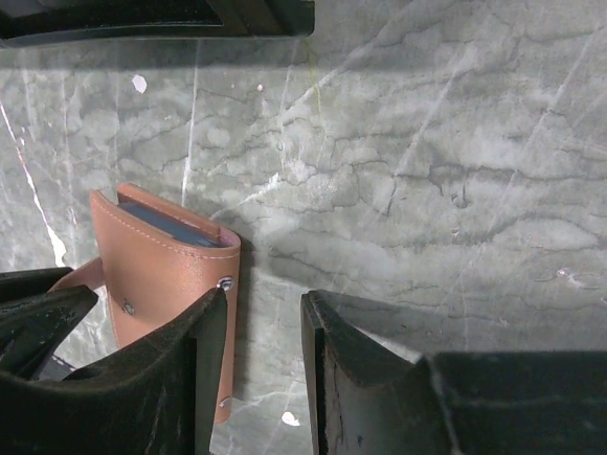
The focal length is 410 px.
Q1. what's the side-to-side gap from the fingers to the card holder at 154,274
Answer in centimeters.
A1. left: 4.8

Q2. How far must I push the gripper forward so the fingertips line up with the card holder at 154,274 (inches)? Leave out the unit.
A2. 0.6

